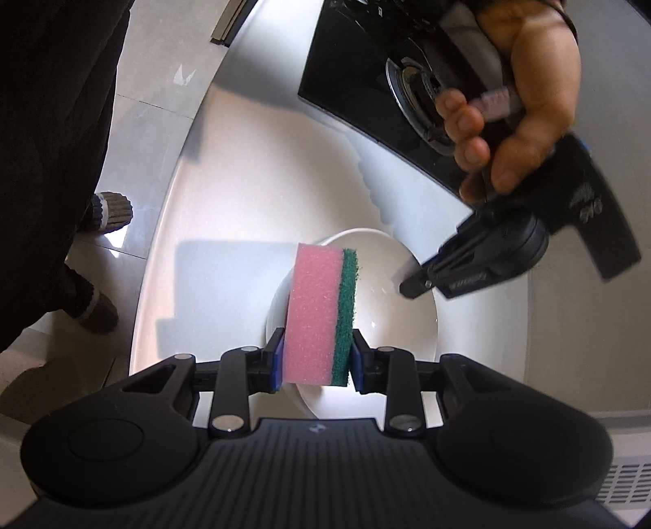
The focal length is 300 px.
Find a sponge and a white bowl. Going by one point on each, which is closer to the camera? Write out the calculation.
Sponge: pixel (322, 296), depth: about 12.8 cm
White bowl: pixel (387, 318), depth: about 25.3 cm
Depths: 12.8 < 25.3
Closer to the camera: sponge
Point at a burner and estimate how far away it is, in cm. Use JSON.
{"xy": [414, 87], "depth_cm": 39.3}
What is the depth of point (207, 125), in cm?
23.5
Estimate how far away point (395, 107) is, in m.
0.38
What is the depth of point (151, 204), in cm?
105.1
